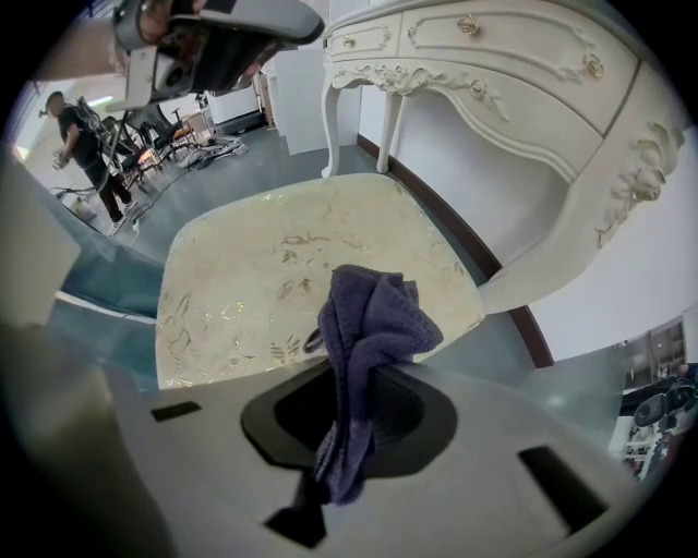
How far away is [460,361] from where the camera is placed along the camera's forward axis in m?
0.500

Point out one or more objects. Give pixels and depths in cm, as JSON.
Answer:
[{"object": "cloth", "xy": [370, 317], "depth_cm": 9.8}, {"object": "seat", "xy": [263, 273], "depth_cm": 13.2}]

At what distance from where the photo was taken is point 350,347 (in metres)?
0.092

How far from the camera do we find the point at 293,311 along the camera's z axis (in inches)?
4.67

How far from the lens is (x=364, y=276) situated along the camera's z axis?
0.350 ft

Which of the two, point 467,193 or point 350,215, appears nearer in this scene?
point 350,215

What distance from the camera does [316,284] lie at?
0.425 feet

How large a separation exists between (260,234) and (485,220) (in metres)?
0.807

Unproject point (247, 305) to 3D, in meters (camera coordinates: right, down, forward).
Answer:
(-0.083, 0.026, 0.118)

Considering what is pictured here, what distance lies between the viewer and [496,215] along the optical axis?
0.507 metres

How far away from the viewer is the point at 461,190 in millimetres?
613

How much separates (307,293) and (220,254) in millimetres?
104

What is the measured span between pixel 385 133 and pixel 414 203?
91.5 cm

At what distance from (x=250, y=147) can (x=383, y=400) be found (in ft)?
6.711

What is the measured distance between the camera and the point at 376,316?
0.097m

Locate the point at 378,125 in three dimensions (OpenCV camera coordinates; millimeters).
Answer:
(199, -1040, 906)

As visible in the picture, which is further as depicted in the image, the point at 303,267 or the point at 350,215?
the point at 350,215
